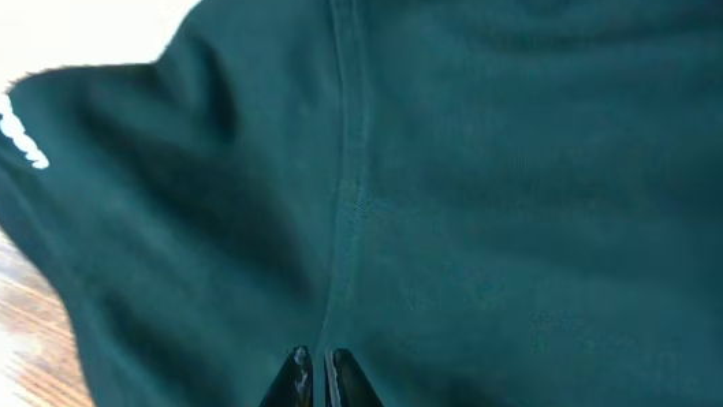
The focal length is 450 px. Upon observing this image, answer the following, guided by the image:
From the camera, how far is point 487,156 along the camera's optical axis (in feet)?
0.463

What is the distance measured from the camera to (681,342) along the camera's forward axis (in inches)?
5.42

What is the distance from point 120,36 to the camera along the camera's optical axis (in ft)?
0.533

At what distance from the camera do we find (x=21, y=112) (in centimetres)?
14.1

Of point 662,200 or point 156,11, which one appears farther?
point 156,11

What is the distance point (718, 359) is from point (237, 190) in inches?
6.20

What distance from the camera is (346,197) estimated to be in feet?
0.499

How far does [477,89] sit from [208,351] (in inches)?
4.98

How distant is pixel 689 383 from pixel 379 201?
10.7 centimetres

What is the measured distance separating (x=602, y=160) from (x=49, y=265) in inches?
7.50

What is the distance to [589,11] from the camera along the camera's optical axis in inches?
5.10

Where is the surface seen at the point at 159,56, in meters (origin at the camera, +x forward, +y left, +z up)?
(0.157, 0.074, 0.054)

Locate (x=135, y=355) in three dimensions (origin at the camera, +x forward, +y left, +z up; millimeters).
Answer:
(148, 79, -53)

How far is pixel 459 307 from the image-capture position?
0.491 ft

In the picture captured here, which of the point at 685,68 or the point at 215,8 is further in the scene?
the point at 215,8

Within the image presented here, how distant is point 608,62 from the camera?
0.428 feet

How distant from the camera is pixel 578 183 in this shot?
0.137m

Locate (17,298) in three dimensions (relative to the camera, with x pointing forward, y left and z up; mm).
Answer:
(193, 160, -44)

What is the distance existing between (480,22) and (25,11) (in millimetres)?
178

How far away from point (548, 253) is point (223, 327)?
0.111 meters
